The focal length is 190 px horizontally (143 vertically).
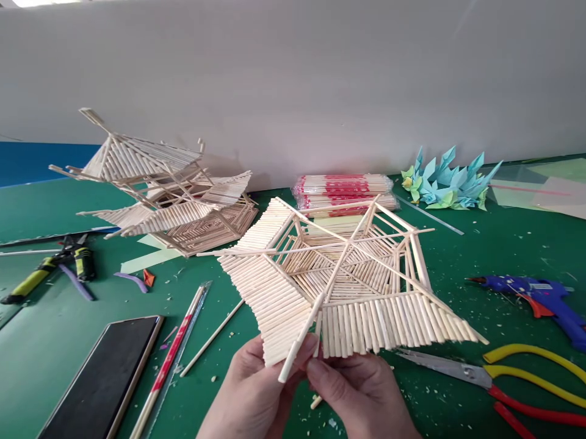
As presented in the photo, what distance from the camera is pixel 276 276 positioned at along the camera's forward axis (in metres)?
0.215

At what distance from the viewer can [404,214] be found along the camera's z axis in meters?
0.399

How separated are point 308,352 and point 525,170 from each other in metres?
0.770

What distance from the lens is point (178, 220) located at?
346 millimetres

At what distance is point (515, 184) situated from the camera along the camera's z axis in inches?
15.99

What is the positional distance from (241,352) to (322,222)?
300 mm

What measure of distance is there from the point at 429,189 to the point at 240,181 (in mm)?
415

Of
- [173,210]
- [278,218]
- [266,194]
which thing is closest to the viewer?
[278,218]

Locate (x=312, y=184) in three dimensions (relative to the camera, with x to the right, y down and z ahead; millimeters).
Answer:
(48, -110, 453)

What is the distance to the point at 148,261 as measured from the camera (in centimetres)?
43.4

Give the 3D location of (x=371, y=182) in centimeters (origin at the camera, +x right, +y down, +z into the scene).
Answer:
(18.3, -11.6, 42.4)

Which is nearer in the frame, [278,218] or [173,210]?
[278,218]

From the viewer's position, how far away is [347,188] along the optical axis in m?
0.422

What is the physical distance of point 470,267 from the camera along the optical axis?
28.0cm

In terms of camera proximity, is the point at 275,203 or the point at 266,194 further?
the point at 266,194

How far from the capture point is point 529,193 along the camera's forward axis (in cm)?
37.4

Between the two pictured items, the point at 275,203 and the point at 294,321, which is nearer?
the point at 294,321

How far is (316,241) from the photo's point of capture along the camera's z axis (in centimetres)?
38.1

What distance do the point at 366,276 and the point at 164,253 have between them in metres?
0.406

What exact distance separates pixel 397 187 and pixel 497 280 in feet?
1.104

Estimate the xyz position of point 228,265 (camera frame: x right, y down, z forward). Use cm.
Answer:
(-7.3, 7.1, 24.2)

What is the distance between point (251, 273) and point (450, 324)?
0.652 ft

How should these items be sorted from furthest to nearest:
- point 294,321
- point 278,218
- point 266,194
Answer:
point 266,194, point 278,218, point 294,321
